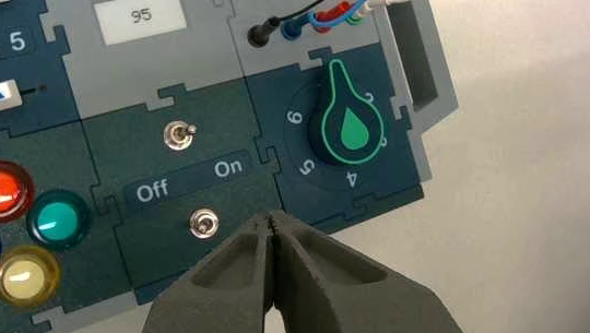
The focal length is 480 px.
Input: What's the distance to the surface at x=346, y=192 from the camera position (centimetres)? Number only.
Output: 31.2
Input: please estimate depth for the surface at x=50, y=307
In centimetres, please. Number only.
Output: 24.2
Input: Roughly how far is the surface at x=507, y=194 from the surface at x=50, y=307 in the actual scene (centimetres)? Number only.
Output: 40.7
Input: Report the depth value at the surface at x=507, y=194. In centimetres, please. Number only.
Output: 47.5
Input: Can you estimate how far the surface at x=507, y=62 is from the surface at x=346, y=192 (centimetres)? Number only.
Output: 26.6
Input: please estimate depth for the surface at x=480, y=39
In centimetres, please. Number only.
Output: 46.6
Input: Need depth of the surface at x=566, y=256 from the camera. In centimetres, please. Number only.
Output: 50.2
